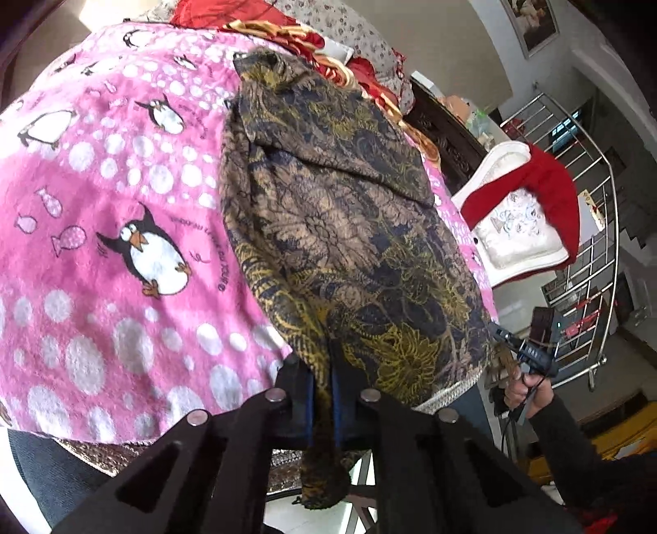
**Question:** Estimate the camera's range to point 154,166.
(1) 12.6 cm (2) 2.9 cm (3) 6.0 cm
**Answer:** 1

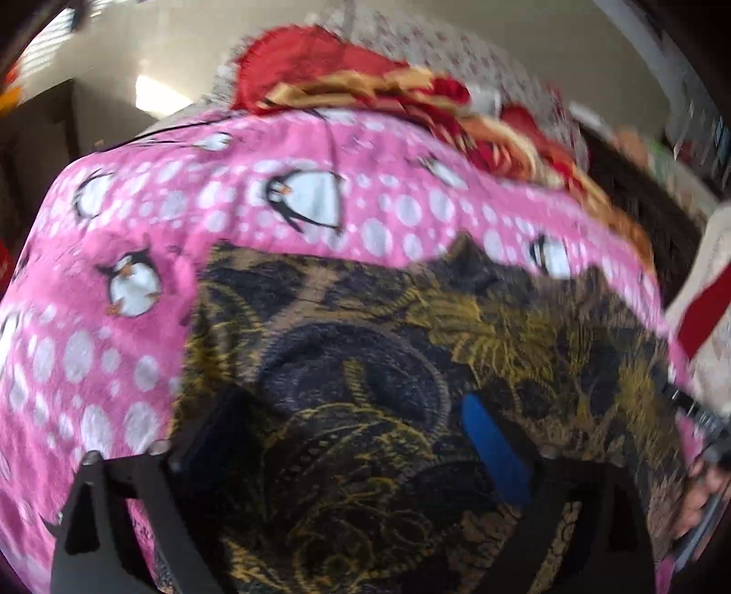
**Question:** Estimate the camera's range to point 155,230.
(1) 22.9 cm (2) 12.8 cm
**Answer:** 2

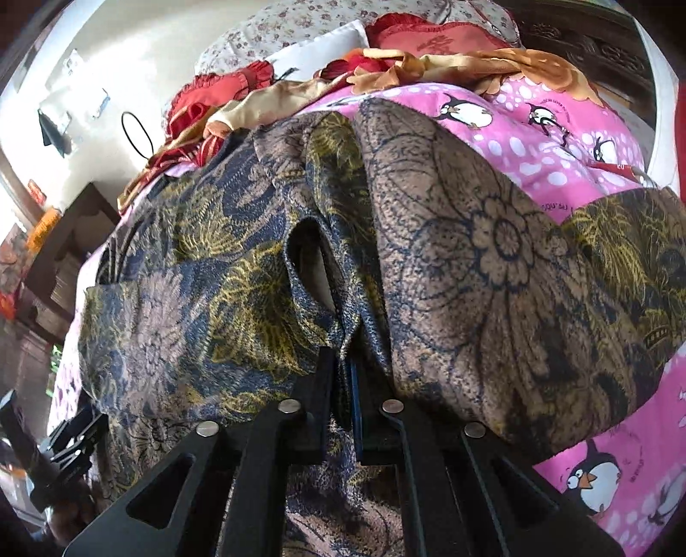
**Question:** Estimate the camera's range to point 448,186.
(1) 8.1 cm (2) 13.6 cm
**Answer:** 1

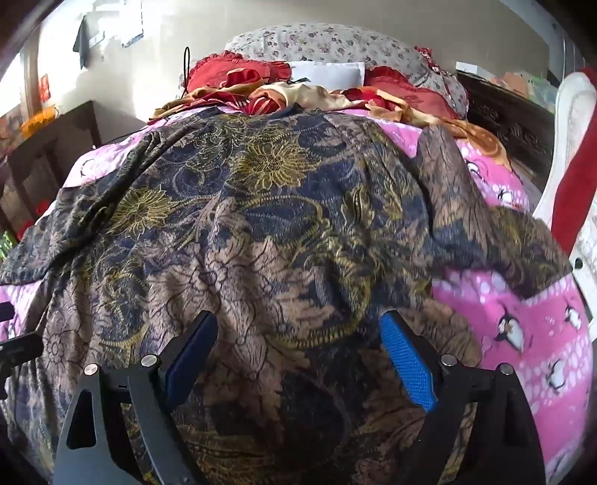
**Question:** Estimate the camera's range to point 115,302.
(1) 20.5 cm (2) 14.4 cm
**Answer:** 2

